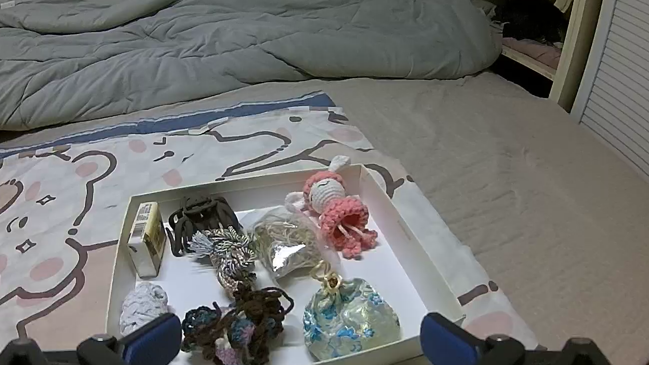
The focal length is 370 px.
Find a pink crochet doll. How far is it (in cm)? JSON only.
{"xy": [342, 214], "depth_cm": 40.9}
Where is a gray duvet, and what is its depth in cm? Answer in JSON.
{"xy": [39, 62], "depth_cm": 69.6}
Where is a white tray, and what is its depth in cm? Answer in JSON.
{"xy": [400, 270], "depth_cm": 41.4}
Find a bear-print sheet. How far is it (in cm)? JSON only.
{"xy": [41, 214], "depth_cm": 46.5}
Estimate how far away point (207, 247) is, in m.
0.398
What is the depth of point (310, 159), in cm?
57.9
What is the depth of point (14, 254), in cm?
40.2
